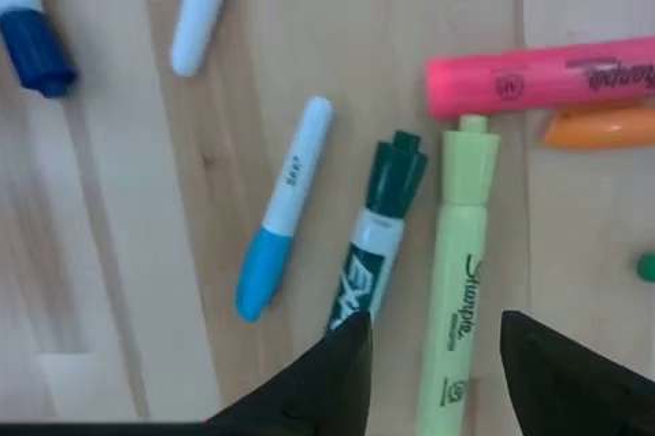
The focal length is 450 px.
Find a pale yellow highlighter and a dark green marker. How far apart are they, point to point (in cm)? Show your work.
Pale yellow highlighter: at (456, 296), depth ≈ 15.3 cm
Dark green marker: at (374, 247), depth ≈ 15.4 cm
Difference across the image ≈ 3.3 cm
Depth difference = 15.4 - 15.3 = 0.1 cm
Total distance = √(difference across the image² + depth difference²) = √(3.3² + 0.1²) = 3.3 cm
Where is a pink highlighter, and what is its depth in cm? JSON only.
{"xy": [598, 76], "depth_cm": 13.3}
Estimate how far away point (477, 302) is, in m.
0.16
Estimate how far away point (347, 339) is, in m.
0.09
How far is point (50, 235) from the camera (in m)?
0.19
